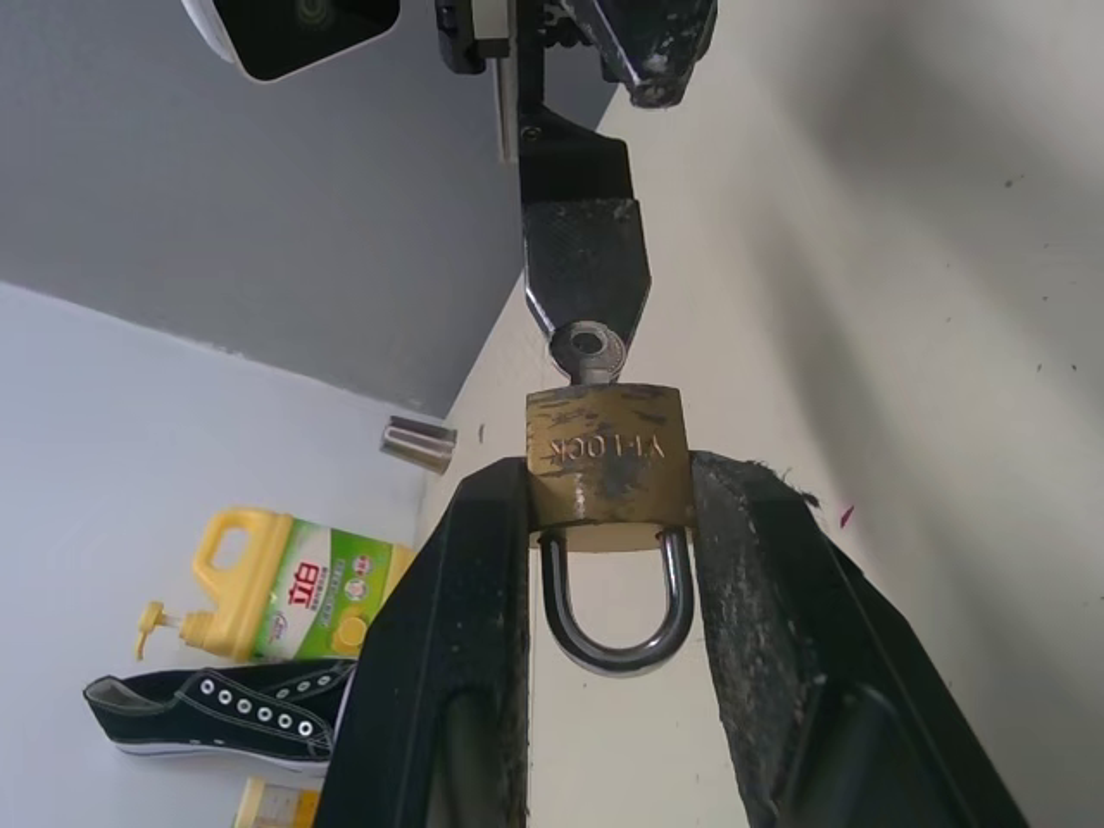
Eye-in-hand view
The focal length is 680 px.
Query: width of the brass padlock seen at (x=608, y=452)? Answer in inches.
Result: 0.9 in
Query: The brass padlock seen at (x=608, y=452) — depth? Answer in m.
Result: 0.097 m
